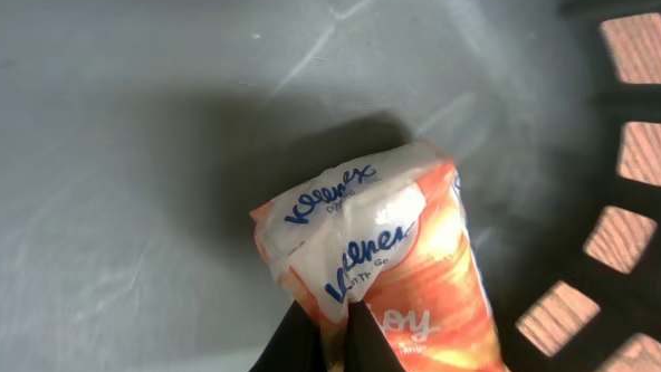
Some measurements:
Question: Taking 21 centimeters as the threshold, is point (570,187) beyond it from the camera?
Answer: No.

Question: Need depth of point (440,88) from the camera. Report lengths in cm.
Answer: The depth is 9.7 centimeters.

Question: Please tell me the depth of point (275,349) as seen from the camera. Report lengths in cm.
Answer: 6.5 centimeters or so.

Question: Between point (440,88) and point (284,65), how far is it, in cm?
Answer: Approximately 4.2 centimeters.

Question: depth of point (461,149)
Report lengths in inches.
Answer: 4.2 inches from the camera.

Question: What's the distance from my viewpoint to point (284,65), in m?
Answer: It's about 0.087 meters away.

